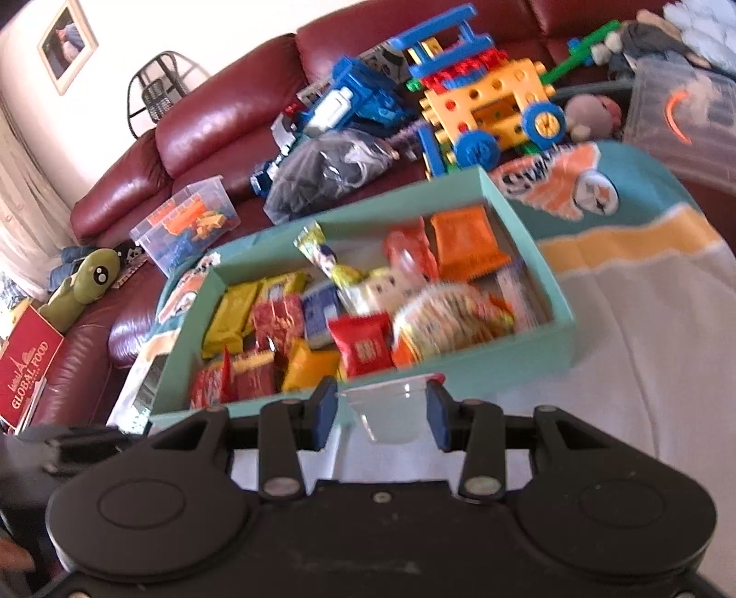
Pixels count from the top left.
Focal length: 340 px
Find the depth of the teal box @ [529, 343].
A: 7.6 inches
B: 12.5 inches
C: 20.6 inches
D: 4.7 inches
A: 7.6 inches
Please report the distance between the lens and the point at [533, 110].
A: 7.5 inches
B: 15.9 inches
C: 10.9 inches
B: 15.9 inches
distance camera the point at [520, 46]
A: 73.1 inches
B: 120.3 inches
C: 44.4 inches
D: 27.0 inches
D: 27.0 inches
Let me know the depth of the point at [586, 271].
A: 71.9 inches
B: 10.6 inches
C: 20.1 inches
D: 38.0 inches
B: 10.6 inches
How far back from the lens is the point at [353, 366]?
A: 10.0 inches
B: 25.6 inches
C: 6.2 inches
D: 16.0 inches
A: 10.0 inches
